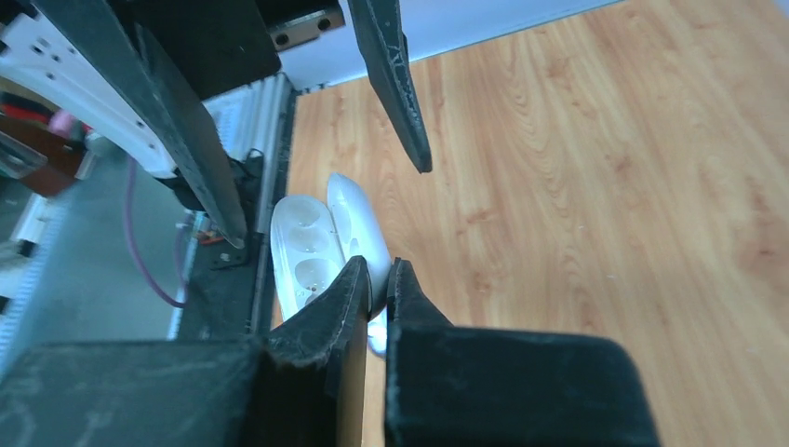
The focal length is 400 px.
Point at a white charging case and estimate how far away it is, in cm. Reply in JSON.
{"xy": [321, 235], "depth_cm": 15.7}
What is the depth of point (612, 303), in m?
0.411
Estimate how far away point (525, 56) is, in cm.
61.2
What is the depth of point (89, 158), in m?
0.847
